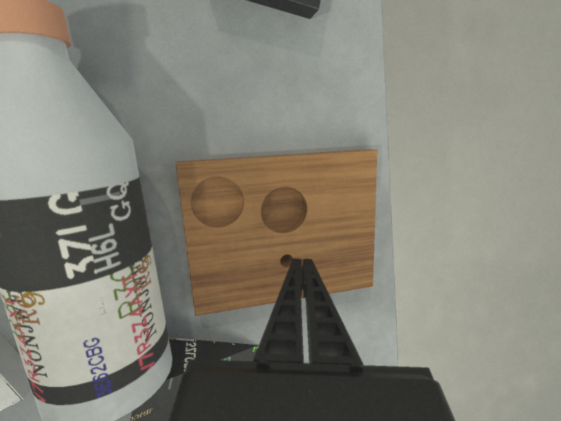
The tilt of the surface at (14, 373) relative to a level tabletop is 90 degrees.
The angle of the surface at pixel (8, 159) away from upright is 84 degrees.
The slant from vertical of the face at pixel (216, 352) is 0 degrees.
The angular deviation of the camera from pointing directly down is 19 degrees.
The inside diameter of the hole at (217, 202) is 3.2 cm.
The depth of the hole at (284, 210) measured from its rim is 1.0 cm.
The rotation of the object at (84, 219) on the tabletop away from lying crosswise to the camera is 86 degrees.
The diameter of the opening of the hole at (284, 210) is 3.1 cm.
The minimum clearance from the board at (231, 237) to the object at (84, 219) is 1.9 cm.
